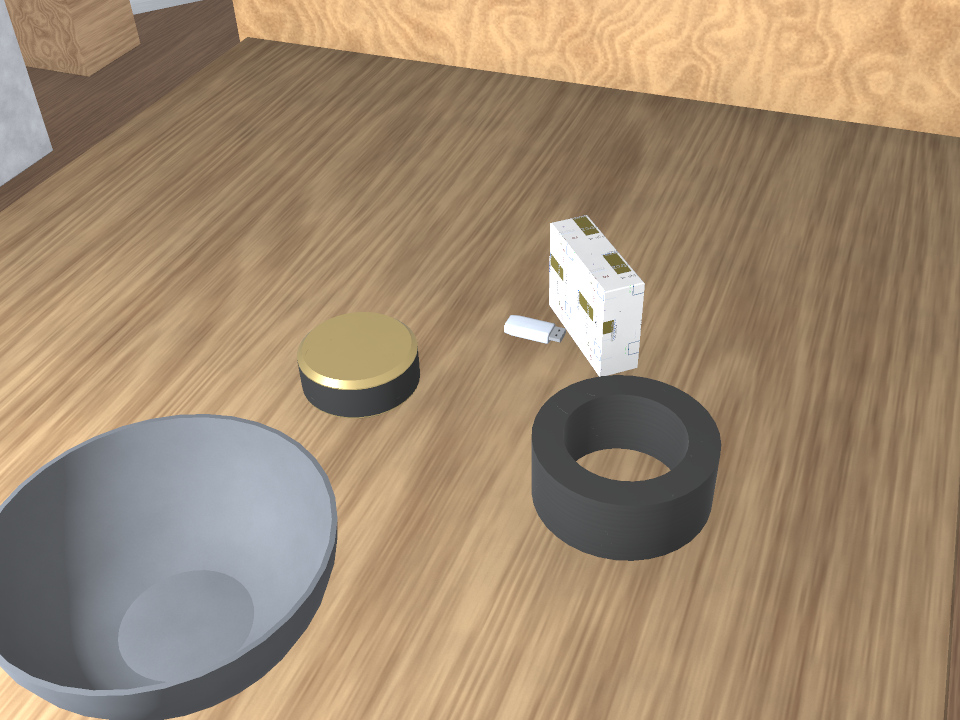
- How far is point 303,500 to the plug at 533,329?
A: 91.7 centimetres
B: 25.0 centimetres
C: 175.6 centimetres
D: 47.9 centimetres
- B
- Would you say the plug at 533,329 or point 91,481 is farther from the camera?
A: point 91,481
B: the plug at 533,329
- B
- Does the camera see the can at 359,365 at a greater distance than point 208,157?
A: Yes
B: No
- B
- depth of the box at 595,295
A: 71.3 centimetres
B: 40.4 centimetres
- A
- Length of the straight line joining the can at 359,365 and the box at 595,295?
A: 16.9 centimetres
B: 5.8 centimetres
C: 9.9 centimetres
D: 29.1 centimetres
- A
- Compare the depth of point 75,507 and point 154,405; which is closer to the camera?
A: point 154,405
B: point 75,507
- B
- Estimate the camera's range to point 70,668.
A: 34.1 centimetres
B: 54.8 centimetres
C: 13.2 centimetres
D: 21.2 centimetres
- B
